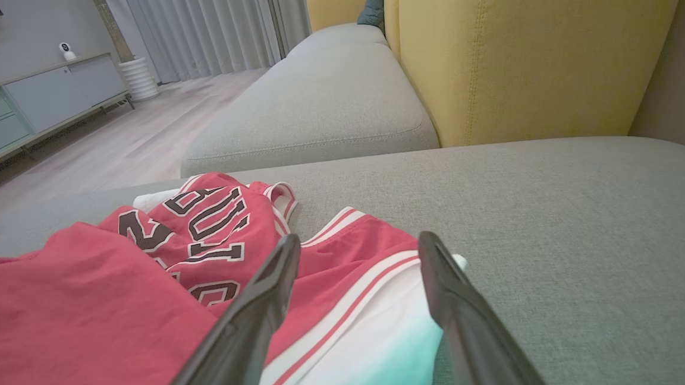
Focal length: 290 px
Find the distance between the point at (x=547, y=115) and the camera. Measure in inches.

around 18.3 in

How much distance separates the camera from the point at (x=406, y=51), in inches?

around 43.3 in

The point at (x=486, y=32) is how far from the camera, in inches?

around 16.9 in

